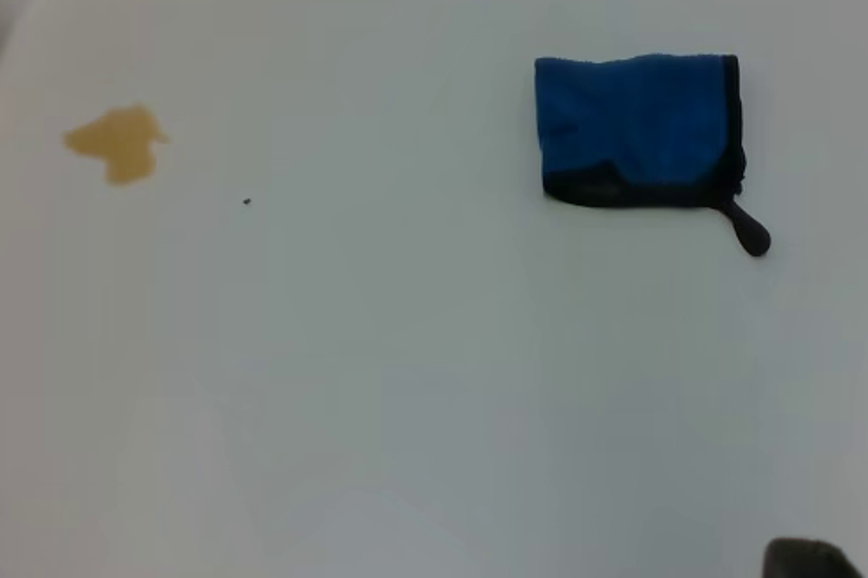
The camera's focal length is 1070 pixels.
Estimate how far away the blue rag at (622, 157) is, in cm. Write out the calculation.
Physical size ≈ 11.1 cm
Endpoints: (543, 160), (744, 154)
Size in the image = √((744 - 543)² + (160 - 154)²) = 201 px
Depth = focal length × physical size / size in the image = 1070 × 11.1 / 201 = 59.1 cm
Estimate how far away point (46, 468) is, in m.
0.509
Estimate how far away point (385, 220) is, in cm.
58.4
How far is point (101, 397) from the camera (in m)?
0.529
